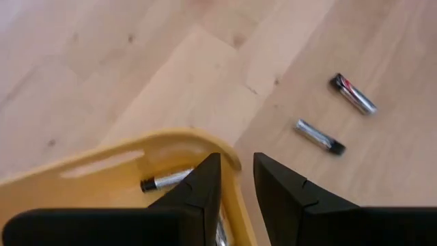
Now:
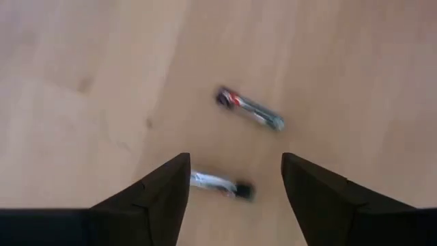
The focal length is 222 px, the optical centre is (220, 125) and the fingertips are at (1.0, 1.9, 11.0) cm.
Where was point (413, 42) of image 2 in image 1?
out of view
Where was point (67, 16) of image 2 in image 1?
out of view
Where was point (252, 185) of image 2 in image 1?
[343, 146]
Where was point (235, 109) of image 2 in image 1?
[342, 92]
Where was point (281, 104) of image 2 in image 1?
[375, 98]
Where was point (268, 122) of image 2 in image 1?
[363, 106]
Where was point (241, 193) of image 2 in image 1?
[334, 148]
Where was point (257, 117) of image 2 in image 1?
[356, 101]
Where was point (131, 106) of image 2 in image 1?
[267, 66]
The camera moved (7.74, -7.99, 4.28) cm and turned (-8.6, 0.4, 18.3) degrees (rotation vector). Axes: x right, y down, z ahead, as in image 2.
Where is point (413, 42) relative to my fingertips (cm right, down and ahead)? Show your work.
Same point in image 1: out of view, so can't triangulate
Estimated depth ≈ 13.9 cm
Right of the camera ≈ 12.3 cm
Down from the camera ≈ -5.3 cm
From the fingertips = (right, down, depth) − fingertips = (12.3, -5.3, 13.9) − (1.0, 1.9, 11.0) = (11.3, -7.2, 2.9) cm
Between the fingers? no
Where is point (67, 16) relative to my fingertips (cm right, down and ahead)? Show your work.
Same point in image 1: out of view, so can't triangulate
Estimated depth ≈ 15.2 cm
Right of the camera ≈ -10.6 cm
Down from the camera ≈ -7.6 cm
From the fingertips = (right, down, depth) − fingertips = (-10.6, -7.6, 15.2) − (1.0, 1.9, 11.0) = (-11.6, -9.5, 4.2) cm
Between the fingers? no
